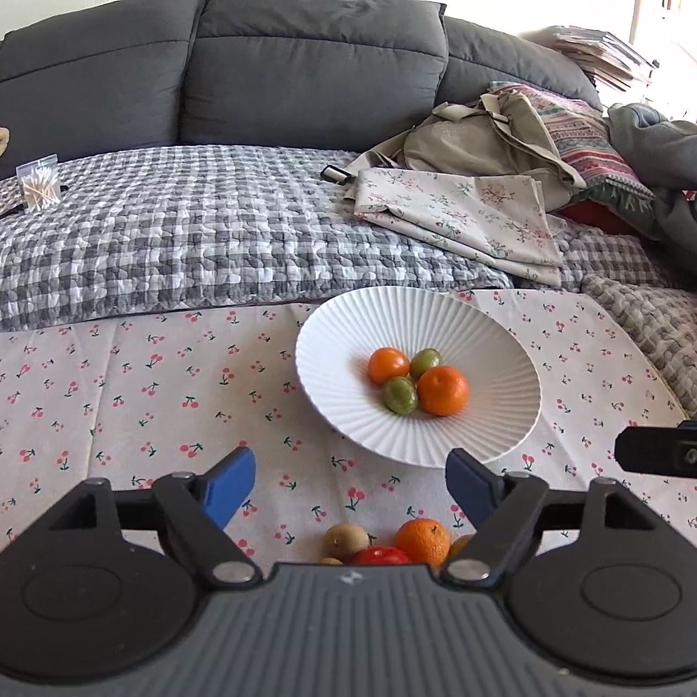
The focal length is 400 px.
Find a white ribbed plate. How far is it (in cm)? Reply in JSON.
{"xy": [496, 343], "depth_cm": 37.6}
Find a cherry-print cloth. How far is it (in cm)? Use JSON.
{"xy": [88, 386], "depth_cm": 31.5}
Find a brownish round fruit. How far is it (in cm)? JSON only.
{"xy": [344, 540], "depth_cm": 23.4}
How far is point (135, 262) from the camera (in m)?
0.39
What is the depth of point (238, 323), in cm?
39.8
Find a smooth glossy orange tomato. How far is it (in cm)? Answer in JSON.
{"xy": [388, 365], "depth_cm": 34.2}
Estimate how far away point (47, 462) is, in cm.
25.1
